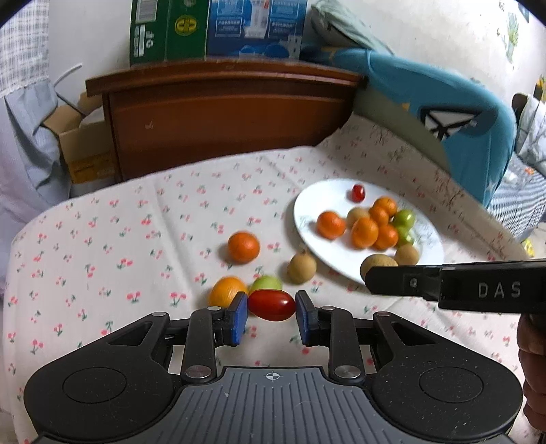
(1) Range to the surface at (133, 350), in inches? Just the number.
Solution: 2.5
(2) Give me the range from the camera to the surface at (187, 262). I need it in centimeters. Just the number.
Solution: 24.4
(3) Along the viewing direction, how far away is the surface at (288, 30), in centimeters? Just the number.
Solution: 46.8
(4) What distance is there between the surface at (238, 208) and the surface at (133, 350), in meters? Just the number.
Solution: 0.262
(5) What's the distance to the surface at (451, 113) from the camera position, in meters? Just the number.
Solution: 0.278
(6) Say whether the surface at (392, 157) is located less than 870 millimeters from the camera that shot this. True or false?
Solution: true
